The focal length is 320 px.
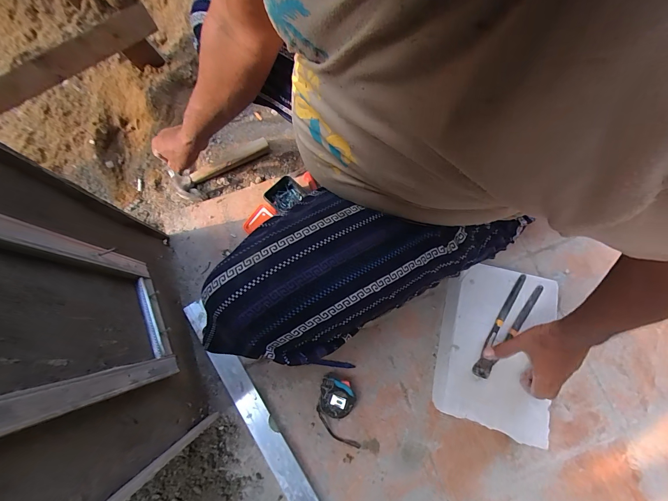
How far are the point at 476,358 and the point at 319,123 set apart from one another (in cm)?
52.5

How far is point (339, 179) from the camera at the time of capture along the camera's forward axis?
1.252 feet

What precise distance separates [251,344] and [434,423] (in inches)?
19.57

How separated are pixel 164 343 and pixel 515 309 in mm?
653

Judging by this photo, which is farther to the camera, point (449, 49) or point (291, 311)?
point (291, 311)

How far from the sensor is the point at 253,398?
637mm

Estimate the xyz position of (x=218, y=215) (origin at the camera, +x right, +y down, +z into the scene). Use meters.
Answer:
(-0.273, -0.082, 0.749)

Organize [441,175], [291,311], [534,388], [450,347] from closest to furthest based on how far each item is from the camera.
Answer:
[441,175] → [291,311] → [534,388] → [450,347]

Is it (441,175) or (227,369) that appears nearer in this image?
(441,175)

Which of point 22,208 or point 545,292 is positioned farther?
point 545,292

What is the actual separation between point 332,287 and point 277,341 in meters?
0.09

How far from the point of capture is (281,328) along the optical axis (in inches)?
13.31

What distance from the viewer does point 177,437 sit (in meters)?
0.49

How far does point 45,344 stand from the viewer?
32.0cm

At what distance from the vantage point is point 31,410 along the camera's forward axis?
0.27 metres

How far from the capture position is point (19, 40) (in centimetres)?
69.1

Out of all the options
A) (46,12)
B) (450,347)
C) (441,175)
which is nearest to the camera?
(441,175)

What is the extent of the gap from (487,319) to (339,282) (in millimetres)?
432

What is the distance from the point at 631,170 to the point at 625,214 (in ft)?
0.10

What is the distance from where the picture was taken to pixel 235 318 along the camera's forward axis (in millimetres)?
328

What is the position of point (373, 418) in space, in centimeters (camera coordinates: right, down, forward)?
(8.1, 34.4, 64.8)

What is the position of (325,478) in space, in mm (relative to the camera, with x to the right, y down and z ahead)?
(-16, 445, 616)

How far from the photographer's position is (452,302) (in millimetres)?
660
